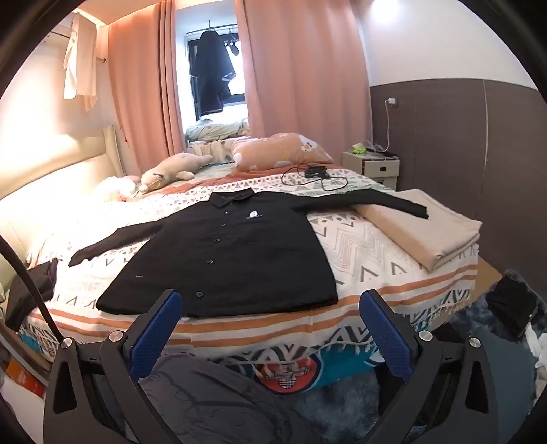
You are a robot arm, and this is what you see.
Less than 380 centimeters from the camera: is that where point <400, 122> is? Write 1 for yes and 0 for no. 1
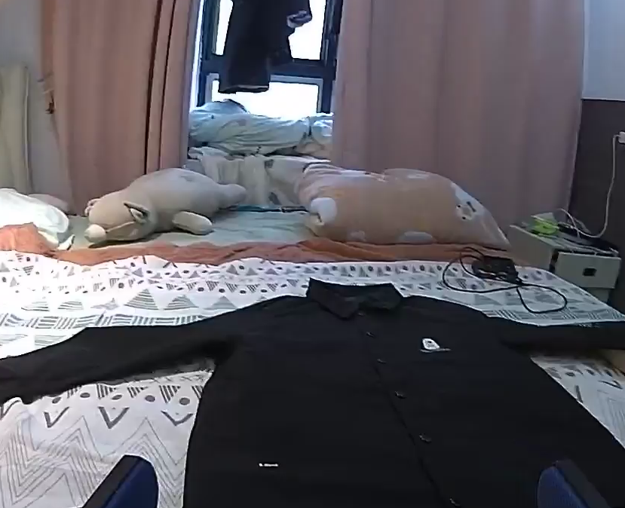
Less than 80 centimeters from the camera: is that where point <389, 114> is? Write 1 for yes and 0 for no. 0
